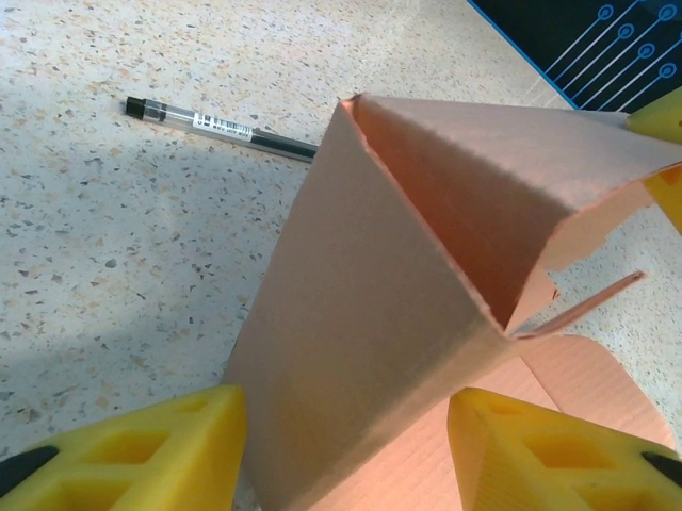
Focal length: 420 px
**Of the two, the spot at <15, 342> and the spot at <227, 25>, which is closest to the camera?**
The spot at <15, 342>

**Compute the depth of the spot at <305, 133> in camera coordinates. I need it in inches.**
Approx. 8.9 inches

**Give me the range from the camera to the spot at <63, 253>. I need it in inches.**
Approx. 5.1 inches

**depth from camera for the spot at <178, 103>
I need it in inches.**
Approx. 7.5 inches

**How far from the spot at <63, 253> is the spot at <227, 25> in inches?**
Approx. 7.1 inches

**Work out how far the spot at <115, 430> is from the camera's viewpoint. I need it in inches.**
Approx. 2.7 inches

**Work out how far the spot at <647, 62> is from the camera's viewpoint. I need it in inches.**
Approx. 21.0 inches

